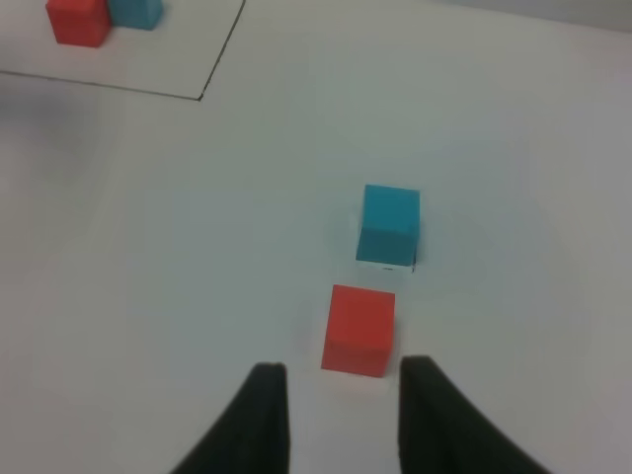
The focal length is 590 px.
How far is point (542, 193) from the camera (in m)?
0.476
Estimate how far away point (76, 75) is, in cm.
53.3
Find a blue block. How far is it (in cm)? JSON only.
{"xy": [389, 236], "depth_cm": 40.1}
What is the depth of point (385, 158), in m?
0.492
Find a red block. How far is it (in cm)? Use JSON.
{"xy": [358, 340], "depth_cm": 34.2}
